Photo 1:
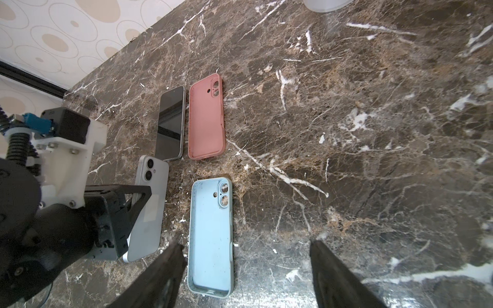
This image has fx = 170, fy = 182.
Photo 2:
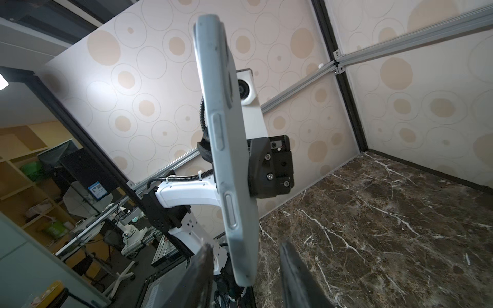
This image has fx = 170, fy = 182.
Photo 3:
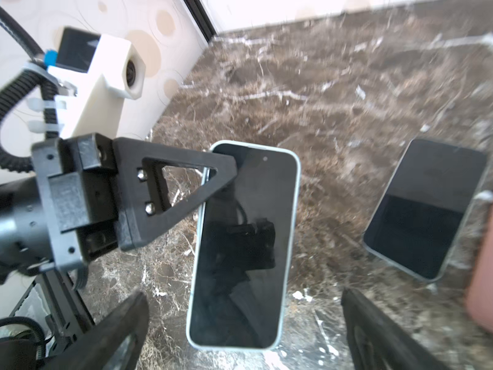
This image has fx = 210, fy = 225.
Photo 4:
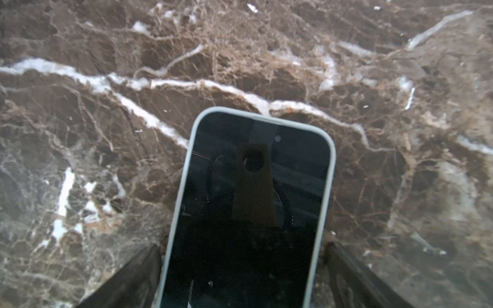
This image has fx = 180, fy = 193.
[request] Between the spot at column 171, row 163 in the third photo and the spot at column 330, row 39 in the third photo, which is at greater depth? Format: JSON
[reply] {"value": "spot at column 330, row 39 in the third photo"}
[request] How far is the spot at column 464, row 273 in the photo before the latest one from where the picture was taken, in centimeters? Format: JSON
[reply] {"value_cm": 19.7}
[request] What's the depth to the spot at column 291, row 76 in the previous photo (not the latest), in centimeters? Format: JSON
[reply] {"value_cm": 41.1}
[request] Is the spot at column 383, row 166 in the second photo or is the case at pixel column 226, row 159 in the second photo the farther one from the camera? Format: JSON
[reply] {"value": "spot at column 383, row 166 in the second photo"}
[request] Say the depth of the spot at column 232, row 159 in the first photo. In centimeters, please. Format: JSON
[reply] {"value_cm": 27.9}
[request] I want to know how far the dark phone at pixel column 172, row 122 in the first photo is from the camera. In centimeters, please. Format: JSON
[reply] {"value_cm": 35.0}
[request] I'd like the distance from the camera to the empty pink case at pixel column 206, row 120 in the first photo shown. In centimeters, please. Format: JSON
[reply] {"value_cm": 31.9}
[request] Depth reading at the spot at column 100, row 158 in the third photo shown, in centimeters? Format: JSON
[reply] {"value_cm": 11.0}
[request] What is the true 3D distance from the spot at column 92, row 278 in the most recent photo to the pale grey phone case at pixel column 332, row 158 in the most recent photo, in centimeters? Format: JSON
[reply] {"value_cm": 14.5}
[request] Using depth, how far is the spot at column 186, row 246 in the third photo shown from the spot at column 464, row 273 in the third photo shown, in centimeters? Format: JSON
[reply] {"value_cm": 33.9}
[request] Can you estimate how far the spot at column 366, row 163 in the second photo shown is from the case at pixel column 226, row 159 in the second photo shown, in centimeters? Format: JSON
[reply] {"value_cm": 87.1}
